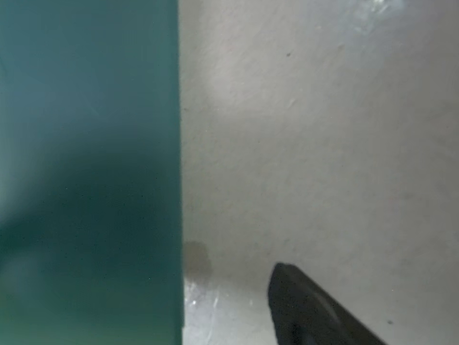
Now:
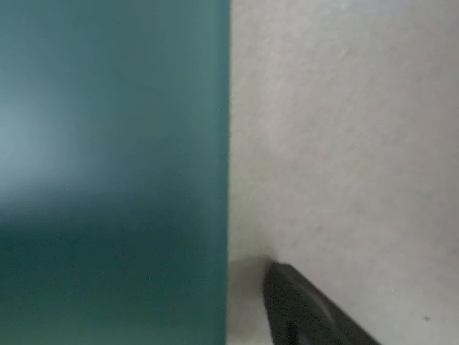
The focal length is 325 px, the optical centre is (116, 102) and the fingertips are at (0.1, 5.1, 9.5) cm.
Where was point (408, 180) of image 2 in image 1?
[356, 200]
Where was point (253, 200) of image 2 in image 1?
[231, 217]
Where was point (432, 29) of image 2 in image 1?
[359, 83]
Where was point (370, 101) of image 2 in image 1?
[317, 137]
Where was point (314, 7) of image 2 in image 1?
[266, 70]
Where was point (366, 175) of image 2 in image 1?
[320, 196]
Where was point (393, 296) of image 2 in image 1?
[357, 301]
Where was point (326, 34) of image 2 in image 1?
[277, 89]
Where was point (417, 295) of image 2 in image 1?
[378, 300]
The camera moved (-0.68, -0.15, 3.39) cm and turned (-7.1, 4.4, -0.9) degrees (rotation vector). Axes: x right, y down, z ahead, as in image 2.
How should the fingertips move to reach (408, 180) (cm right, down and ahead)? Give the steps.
In image 1: (356, 200)
Lens distortion: small
Without the rotation = (356, 200) rotated by (7.1, -4.4, 0.9) degrees = (312, 157)
Shift in x = 312 - 408 = -96 px
Pixels from centre = 312 - 116 = 196 px
Depth = (focal length * move right - pixels from centre * move ahead) / shift = (325 * (-0.68) - 196 * 3.39) / (-96) = (-221 - 664.44) / (-96) = -885.44 / (-96) = 9.2 cm
Right of the camera = (x - centre x) * depth / focal length = (408 - 116) * 9.2 / 325 = 8.3 cm
Down from the camera = (y - centre y) * depth / focal length = (180 - 102) * 9.2 / 325 = 2.2 cm
Offset = (right, down, depth) - fingertips = (8.3, 2.2, 9.2) - (0.1, 5.1, 9.5) = (8.2, -2.9, -0.3) cm
If I closed now, would that point be between the fingertips? no
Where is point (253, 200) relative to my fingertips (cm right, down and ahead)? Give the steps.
In image 1: (231, 217)
Lens distortion: small
Without the rotation = (231, 217) rotated by (7.1, -4.4, 0.9) degrees = (199, 173)
Shift in x = 199 - 253 = -54 px
Pixels from centre = 199 - 116 = 83 px
Depth = (focal length * move right - pixels from centre * move ahead) / shift = (325 * (-0.68) - 83 * 3.39) / (-54) = (-221 - 281.37) / (-54) = -502.37 / (-54) = 9.3 cm
Right of the camera: about 3.9 cm
Down from the camera: about 2.6 cm
Offset = (right, down, depth) - fingertips = (3.9, 2.6, 9.3) - (0.1, 5.1, 9.5) = (3.8, -2.5, -0.2) cm
If I closed now, would that point be between the fingertips? no
